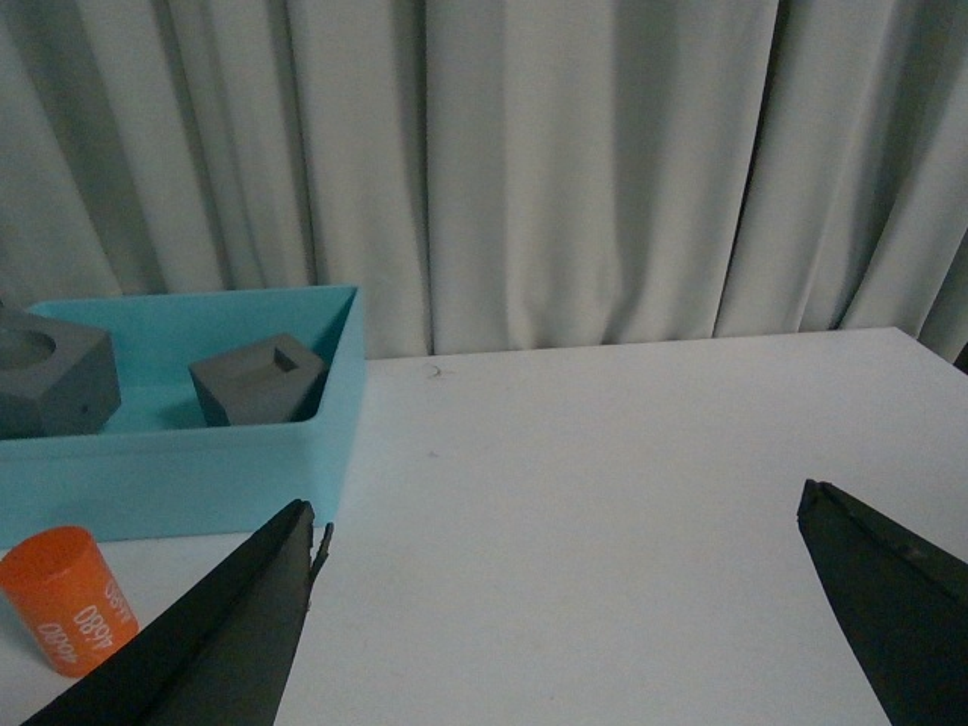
Query: Hey, is the blue box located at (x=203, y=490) within 6.6 inches of your fingertips right now?
Result: no
Query: To aim at the orange cylinder, must I shift up or down in what my camera sees?
Result: down
Query: How big is the sideways gap from the hand to the orange cylinder, and which way? Answer in inches.
Result: 9.2 inches to the left
Query: If the hand keeps moving straight where it points, how far until the fingertips are level with the orange cylinder? Answer in inches.
Result: 5.5 inches
